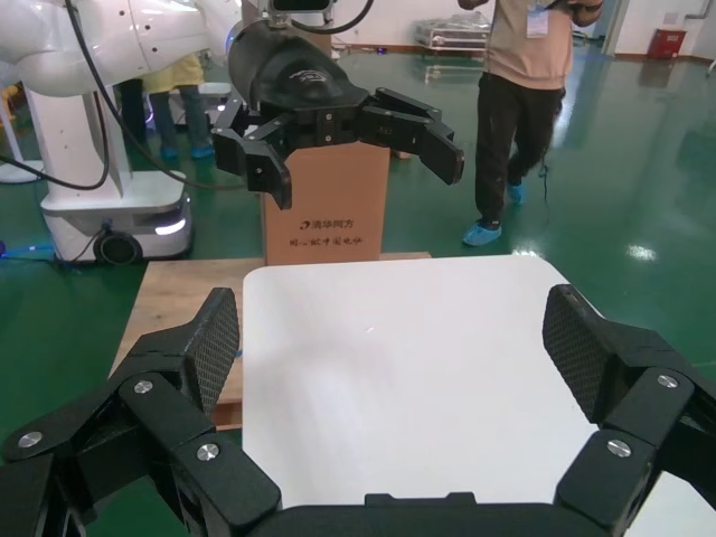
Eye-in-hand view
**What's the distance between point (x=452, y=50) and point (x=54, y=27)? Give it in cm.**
601 centimeters

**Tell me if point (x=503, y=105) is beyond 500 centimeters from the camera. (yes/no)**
No

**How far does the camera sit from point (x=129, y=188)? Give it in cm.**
239 centimeters

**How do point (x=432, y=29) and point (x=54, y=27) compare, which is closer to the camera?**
Point (x=54, y=27)

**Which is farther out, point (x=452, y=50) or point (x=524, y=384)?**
Point (x=452, y=50)

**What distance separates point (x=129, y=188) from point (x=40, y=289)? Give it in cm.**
62 centimeters

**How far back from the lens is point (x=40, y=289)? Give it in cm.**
207 centimeters

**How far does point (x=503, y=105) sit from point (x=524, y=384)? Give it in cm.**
196 centimeters

